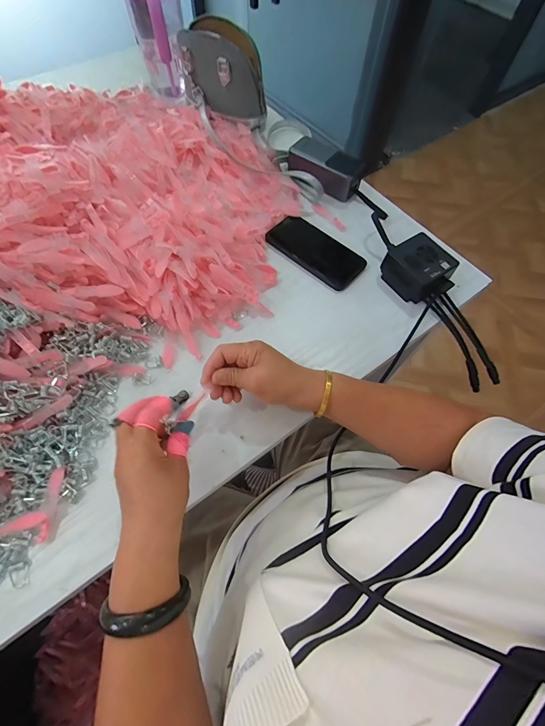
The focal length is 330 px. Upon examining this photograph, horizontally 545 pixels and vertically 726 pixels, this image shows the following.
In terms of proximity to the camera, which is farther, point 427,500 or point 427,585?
point 427,500

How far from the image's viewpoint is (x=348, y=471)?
0.417 metres

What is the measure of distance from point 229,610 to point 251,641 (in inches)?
4.17

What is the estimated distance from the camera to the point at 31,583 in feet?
1.075

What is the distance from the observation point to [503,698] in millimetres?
157

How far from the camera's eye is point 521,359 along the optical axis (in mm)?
1464

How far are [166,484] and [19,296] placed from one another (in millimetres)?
297

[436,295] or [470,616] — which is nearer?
[470,616]

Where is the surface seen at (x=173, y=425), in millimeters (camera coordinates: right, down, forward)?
(-103, 66, 340)

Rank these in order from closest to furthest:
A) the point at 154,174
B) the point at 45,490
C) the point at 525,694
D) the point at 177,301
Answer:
the point at 525,694, the point at 45,490, the point at 177,301, the point at 154,174

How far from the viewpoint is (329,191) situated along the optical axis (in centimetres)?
58.7

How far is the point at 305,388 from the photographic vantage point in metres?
0.346

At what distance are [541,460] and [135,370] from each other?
1.418 feet

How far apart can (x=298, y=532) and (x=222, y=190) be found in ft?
1.817

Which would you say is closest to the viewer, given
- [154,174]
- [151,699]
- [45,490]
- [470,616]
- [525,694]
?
[525,694]

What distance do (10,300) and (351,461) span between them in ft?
1.610

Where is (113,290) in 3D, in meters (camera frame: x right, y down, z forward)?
(-0.207, -0.095, 0.425)

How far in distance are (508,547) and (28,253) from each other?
0.542 metres

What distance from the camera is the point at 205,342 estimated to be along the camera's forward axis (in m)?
0.455

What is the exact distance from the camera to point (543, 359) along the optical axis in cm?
145.3

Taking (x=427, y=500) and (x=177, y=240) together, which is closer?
(x=427, y=500)

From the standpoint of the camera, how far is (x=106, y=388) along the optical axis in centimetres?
41.6

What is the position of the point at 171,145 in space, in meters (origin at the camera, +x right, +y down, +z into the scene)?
(-0.184, -0.396, 0.595)
